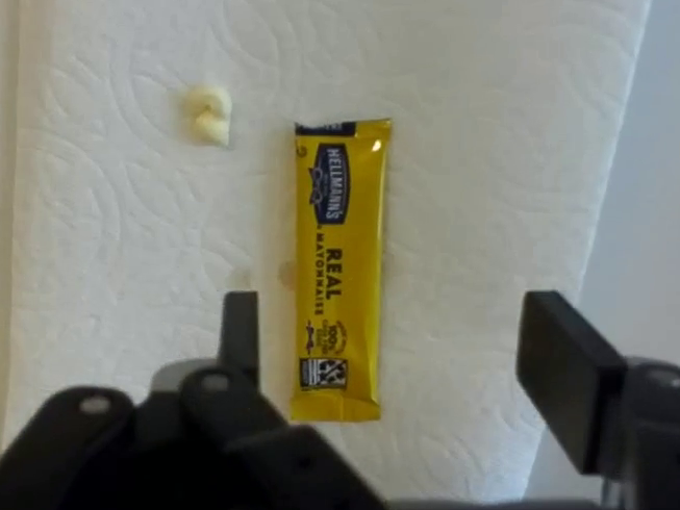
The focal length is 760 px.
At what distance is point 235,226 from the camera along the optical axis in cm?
24.2

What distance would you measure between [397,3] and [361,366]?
11.5 cm

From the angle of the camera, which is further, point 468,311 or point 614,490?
point 468,311

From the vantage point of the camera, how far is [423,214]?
24.2 cm

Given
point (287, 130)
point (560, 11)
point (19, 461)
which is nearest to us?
point (19, 461)

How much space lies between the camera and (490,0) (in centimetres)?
21.9

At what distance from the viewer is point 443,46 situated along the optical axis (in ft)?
0.739

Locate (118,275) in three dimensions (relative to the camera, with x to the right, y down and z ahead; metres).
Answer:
(-0.072, 0.007, 0.243)

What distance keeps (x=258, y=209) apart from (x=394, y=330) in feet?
0.197

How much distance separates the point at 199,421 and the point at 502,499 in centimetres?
18.8

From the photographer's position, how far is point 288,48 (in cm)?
22.7

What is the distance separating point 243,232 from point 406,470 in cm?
10.1

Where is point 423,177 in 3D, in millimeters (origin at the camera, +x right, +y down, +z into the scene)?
(25, -24, 238)

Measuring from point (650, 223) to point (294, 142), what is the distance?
115mm

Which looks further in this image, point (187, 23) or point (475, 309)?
point (475, 309)

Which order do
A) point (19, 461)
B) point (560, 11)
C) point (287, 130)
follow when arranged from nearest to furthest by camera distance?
point (19, 461)
point (560, 11)
point (287, 130)

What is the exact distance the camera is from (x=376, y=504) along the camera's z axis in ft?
0.296

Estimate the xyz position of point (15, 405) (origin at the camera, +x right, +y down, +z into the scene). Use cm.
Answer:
(-11.1, 5.2, 25.2)

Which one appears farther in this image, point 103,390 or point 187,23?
point 187,23

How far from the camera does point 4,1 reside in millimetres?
219

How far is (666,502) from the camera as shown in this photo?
0.306 ft

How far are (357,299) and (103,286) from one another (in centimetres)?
8.3

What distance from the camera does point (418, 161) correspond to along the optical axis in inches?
9.32
